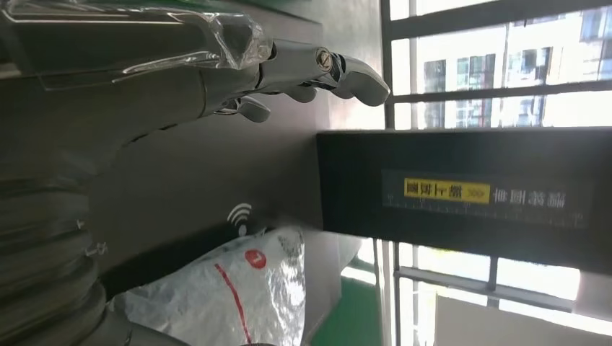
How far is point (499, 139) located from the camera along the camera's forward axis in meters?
0.317

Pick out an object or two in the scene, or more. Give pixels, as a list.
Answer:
- package [231,296]

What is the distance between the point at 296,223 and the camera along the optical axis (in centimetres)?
40.3

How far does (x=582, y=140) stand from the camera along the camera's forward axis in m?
0.284

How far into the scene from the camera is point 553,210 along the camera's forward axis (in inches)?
12.03

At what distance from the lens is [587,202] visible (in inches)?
11.48
